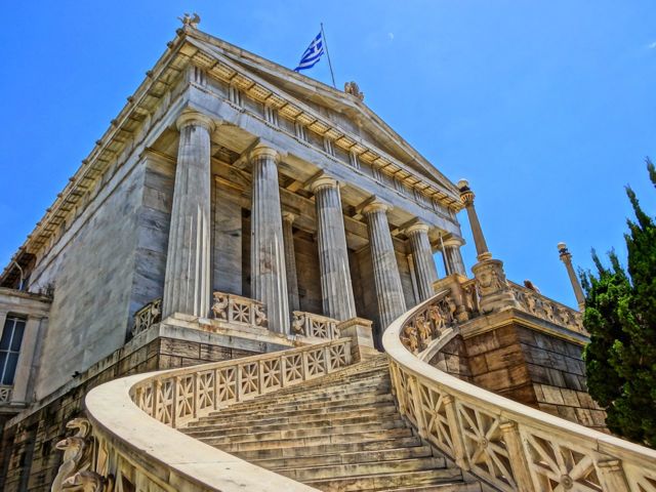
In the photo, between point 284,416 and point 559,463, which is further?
point 284,416

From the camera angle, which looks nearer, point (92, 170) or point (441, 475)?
point (441, 475)

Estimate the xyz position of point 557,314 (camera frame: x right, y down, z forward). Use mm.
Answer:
(6095, 1813, 11867)

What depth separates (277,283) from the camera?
1350cm

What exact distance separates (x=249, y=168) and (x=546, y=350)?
1336 centimetres

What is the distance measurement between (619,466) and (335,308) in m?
12.5

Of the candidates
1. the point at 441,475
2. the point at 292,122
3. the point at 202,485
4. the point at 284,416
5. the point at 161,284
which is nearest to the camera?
the point at 202,485

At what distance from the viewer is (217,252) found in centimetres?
1647

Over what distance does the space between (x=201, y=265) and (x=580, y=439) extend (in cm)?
1036

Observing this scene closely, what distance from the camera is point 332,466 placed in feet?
14.9

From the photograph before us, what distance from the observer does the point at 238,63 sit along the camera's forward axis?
54.6 feet

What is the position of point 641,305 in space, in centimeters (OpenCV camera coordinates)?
(569, 109, 810)

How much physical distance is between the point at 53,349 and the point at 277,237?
10470 mm

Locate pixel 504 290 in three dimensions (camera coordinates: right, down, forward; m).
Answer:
(3.60, 0.91, 9.07)

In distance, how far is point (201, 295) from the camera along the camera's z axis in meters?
11.6

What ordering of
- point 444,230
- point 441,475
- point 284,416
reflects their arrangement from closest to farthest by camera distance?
1. point 441,475
2. point 284,416
3. point 444,230

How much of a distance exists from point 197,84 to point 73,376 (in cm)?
1024

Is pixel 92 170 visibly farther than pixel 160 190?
Yes

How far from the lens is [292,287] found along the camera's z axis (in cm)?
1866

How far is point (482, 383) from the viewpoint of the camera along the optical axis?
834 cm

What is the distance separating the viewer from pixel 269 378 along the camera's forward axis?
385 inches

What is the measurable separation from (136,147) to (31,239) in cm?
1253

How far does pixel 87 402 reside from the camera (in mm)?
4676
